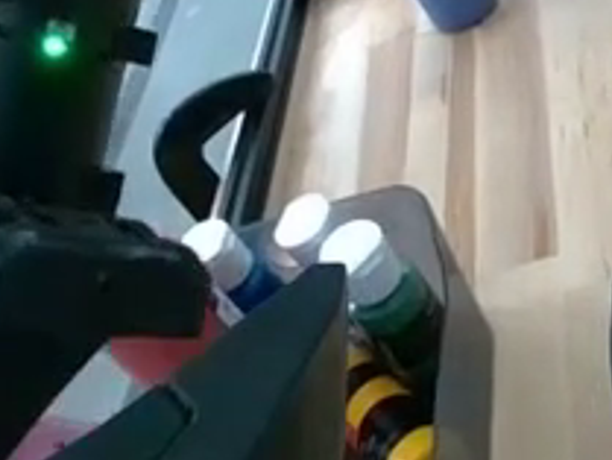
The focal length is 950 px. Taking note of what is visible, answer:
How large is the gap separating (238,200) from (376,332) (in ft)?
0.779

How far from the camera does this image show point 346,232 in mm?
370

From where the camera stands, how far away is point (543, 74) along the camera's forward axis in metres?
0.536

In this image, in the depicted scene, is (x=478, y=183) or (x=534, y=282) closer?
(x=534, y=282)

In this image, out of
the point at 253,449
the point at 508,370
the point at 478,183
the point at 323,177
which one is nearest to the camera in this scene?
the point at 253,449

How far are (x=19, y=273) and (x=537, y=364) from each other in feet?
0.887

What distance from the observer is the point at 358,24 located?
0.680 meters

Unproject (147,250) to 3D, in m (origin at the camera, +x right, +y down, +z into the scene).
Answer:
(-0.035, 0.004, 0.219)

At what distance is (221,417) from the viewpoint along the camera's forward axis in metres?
0.073

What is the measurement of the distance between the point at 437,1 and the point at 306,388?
1.799 feet

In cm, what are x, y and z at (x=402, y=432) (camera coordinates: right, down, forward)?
(3.9, 7.9, 37.7)

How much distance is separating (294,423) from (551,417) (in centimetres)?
33.8

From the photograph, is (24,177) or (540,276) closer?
(24,177)

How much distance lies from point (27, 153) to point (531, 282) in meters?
0.266

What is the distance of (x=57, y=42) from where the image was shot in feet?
0.809

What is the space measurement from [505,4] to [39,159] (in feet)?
1.386

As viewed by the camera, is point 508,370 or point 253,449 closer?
point 253,449

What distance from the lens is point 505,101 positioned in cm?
54.0

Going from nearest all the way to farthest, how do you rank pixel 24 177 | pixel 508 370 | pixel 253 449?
pixel 253 449, pixel 24 177, pixel 508 370

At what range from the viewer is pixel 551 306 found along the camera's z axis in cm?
42.9

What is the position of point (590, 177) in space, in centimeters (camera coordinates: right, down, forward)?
(14.3, -2.6, 46.6)

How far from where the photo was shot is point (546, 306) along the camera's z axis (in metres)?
0.431

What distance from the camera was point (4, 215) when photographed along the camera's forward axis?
219 millimetres
